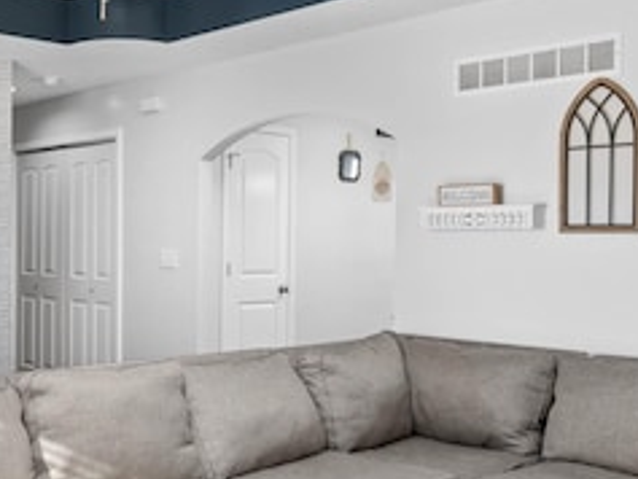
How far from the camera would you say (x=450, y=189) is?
15.3 feet

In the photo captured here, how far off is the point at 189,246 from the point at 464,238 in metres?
1.97

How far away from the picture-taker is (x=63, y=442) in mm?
2711

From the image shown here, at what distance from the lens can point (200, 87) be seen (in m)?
5.92

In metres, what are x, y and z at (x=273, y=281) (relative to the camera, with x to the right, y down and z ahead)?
(-0.34, 0.30, 6.76)

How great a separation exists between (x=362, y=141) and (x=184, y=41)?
6.81ft

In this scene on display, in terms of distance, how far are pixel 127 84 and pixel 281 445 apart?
3.71 m

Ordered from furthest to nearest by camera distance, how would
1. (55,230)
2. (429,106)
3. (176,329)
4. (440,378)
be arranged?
(55,230)
(176,329)
(429,106)
(440,378)

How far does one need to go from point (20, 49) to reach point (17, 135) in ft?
7.37

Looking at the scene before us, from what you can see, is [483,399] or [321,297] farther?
[321,297]

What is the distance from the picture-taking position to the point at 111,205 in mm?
6609

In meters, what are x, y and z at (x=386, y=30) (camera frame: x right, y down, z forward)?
(0.31, -1.02, 4.99)

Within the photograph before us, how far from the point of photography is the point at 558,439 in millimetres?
3717

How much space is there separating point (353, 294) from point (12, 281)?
2463 mm

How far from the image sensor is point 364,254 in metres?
6.93

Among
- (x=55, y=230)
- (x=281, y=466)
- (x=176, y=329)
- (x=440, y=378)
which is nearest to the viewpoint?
(x=281, y=466)

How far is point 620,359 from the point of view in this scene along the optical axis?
12.6 ft

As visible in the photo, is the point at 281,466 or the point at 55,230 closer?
the point at 281,466

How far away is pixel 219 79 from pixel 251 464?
312 centimetres

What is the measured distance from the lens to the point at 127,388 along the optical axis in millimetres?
2965

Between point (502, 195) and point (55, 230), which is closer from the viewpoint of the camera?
point (502, 195)

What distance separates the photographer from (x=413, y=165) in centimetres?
488

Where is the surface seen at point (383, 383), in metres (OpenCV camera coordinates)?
(0.25, 0.59, 3.91)
